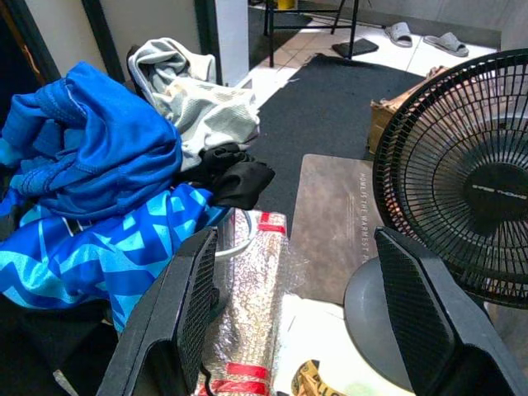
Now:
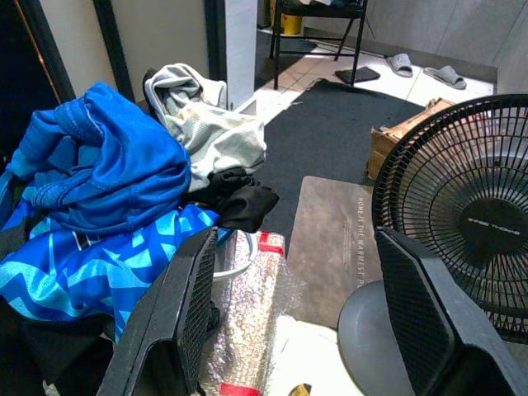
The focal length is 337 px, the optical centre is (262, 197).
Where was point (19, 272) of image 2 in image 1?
[10, 261]
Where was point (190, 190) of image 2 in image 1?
[182, 169]
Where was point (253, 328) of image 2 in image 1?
[258, 308]
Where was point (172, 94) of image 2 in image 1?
[157, 70]
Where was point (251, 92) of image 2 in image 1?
[246, 71]
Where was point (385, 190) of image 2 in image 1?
[386, 161]
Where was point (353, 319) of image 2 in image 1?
[359, 295]
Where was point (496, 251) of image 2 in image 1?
[502, 217]
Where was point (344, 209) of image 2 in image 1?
[346, 185]
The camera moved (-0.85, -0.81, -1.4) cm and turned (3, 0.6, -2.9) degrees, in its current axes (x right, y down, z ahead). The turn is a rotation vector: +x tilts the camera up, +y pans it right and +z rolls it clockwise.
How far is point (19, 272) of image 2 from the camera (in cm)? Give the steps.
In image 1: (10, 261)
Lens distortion: small
Corrected for the turn = (10, 261) rotated by (-3, -0.6, 2.9) degrees = (-2, 267)
Shift in x = -2 - 19 = -21 px
Pixels from centre = -2 - 262 = -264 px
Depth = (focal length × move right - pixels from centre × move ahead) / shift = (337 × (-0.85) - (-264) × (-1.4)) / (-21) = (-286.45 - 369.6) / (-21) = -656.05 / (-21) = 31.2 cm
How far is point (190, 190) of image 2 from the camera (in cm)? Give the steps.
In image 1: (182, 169)
Lens distortion: small
Corrected for the turn = (182, 169) rotated by (-3, -0.6, 2.9) degrees = (180, 183)
Shift in x = 180 - 190 = -10 px
Pixels from centre = 180 - 262 = -82 px
Depth = (focal length × move right - pixels from centre × move ahead) / shift = (337 × (-0.85) - (-82) × (-1.4)) / (-10) = (-286.45 - 114.8) / (-10) = -401.25 / (-10) = 40.1 cm
